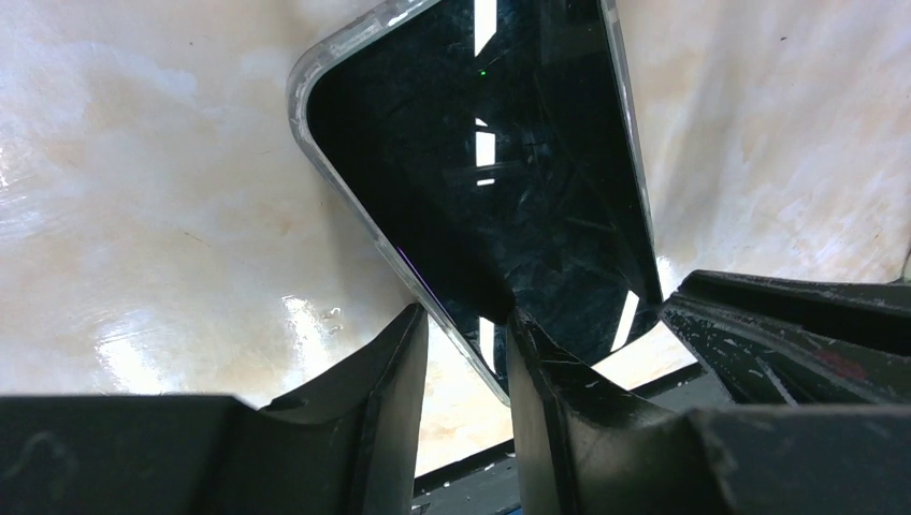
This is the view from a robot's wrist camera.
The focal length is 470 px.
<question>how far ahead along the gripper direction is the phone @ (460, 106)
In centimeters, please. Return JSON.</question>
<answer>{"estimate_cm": 1.5}</answer>
